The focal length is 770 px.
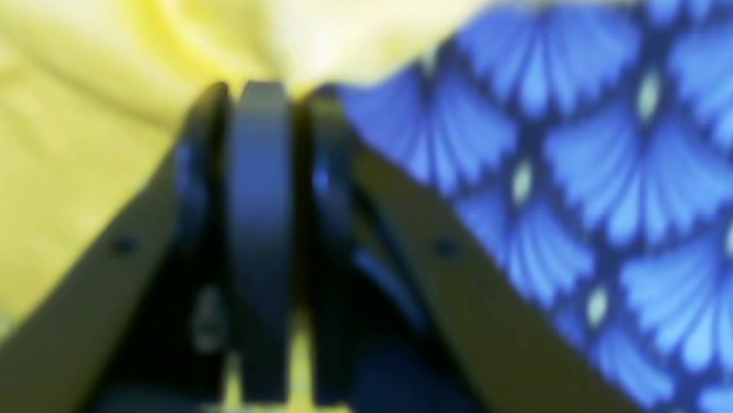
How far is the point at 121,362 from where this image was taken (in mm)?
67

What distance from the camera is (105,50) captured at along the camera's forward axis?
14.5 centimetres

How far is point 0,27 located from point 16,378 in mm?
108

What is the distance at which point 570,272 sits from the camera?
15.5 centimetres

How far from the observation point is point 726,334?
15.5 centimetres

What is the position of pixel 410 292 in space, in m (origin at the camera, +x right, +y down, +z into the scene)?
(0.004, 0.009, 0.079)

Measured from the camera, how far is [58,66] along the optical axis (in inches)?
5.87

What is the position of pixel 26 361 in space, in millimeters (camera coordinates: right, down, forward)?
(-30, 14, 65)

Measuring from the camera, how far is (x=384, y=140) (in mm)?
151

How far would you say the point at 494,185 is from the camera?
0.497 ft

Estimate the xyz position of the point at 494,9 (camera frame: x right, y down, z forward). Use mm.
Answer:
(22, -36, 141)

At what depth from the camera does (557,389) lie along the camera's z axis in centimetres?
6.7

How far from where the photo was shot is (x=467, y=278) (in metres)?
0.080
